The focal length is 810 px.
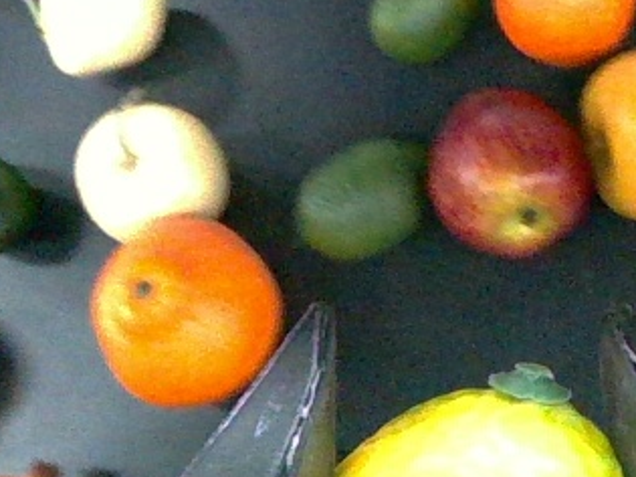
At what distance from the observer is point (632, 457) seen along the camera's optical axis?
3.44 inches

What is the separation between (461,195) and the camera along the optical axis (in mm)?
365

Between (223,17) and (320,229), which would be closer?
(320,229)

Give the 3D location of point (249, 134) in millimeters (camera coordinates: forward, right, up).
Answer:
(511, -43, 66)

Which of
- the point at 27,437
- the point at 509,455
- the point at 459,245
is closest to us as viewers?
the point at 509,455

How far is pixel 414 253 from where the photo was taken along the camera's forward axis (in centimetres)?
43.8

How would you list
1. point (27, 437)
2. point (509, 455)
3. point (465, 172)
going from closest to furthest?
point (509, 455) < point (465, 172) < point (27, 437)

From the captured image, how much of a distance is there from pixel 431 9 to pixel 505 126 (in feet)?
0.348

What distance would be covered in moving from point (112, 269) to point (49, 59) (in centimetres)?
27.1

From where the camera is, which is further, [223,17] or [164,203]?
[223,17]

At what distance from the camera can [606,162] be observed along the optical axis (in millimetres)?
356

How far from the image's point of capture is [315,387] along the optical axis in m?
0.084

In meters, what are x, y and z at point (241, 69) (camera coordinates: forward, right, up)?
(0.532, -0.050, 0.112)

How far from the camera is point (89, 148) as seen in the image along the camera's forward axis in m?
0.457

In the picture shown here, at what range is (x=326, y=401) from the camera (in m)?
0.087

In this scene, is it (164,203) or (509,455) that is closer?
(509,455)

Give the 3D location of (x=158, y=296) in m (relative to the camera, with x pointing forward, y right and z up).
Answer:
(0.380, -0.072, -0.025)

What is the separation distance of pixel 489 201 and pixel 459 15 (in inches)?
5.30

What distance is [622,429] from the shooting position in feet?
0.294

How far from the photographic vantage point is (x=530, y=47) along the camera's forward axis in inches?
16.01

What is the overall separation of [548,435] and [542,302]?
332mm

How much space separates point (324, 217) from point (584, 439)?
33.1cm
